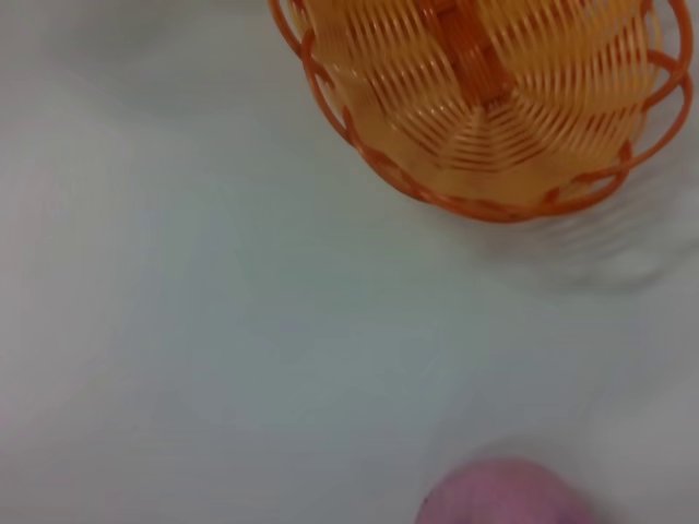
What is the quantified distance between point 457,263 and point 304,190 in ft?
0.205

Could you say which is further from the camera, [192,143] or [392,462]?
[192,143]

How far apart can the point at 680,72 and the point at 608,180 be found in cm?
3.7

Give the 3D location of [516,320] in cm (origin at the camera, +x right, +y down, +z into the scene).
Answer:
(5.5, 2.0, 22.9)

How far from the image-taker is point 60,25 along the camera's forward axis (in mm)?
270

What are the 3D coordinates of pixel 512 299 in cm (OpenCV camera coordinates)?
(5.5, 1.2, 23.1)

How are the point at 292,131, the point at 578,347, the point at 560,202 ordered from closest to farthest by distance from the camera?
the point at 560,202
the point at 578,347
the point at 292,131

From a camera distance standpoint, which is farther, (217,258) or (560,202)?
(217,258)

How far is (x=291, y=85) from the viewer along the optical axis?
10.07 inches

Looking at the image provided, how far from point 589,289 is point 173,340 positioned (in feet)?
0.482

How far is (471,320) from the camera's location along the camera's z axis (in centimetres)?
23.0

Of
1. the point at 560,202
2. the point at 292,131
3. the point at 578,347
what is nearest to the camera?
the point at 560,202

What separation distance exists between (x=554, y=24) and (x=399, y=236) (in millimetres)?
93

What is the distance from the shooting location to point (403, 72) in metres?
0.244

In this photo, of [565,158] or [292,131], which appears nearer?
[565,158]

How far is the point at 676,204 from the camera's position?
0.769 ft

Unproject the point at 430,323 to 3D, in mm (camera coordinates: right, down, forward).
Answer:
(26, 21, 231)

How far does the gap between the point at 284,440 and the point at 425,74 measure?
140 mm

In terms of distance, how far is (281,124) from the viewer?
0.252 m

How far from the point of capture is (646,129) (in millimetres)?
241

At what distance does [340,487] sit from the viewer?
0.220 metres

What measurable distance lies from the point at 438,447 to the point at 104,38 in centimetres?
20.3

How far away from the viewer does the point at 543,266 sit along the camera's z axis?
0.233 m
